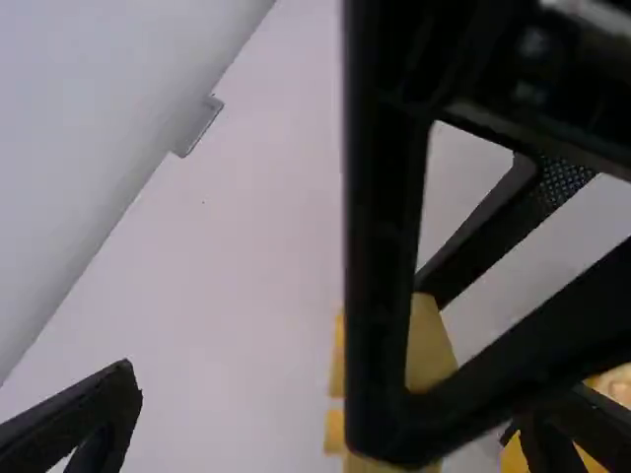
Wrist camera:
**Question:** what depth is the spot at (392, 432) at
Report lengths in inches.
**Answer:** about 2.5 inches

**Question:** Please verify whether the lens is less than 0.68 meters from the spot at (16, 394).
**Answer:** yes

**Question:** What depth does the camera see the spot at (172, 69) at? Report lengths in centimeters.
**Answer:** about 36.6 centimeters

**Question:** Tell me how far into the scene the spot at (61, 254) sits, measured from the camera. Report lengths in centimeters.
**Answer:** about 37.6 centimeters

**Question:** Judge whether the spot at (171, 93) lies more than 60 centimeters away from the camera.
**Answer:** no

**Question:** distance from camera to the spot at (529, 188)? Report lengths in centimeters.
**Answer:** about 8.9 centimeters

